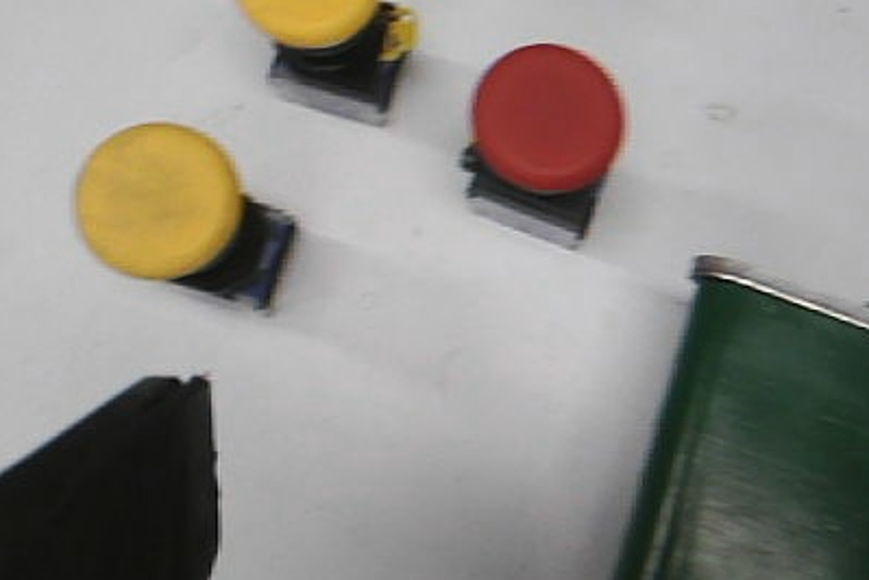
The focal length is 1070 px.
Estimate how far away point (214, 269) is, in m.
0.279
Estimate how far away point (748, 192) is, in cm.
33.4
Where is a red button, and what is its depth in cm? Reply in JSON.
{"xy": [545, 110], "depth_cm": 26.0}
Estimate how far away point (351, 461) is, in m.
0.308
